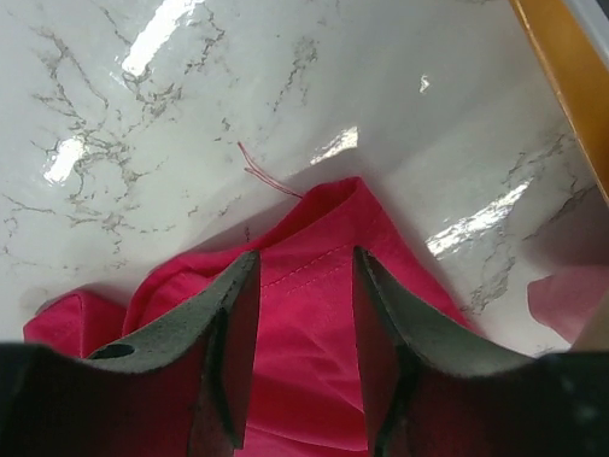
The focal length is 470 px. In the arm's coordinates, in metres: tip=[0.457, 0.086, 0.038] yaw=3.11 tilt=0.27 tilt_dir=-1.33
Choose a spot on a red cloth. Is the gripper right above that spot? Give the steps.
Red cloth: at (303, 330)
Spot straight below the gripper: (307, 228)
Gap right in the image ≈ -0.002 m
Gap up in the image ≈ -0.057 m
Image right, in the arm's axes = (cos(yaw), sin(yaw)) = (cos(3.11), sin(3.11)) = (-1.000, 0.032)
Image up, in the arm's axes = (-sin(yaw), cos(yaw)) = (-0.032, -1.000)
Move = gap right · image right + gap up · image up = -0.002 · (-1.000, 0.032) + (-0.057) · (-0.032, -1.000) = (0.004, 0.057) m
New position = tip + move = (0.457, 0.086) + (0.004, 0.057) = (0.461, 0.143) m
Distance to move = √(0.004² + 0.057²) = 0.057 m
Lined up (within 0.02 m)? 0.057 ≥ 0.02, so no
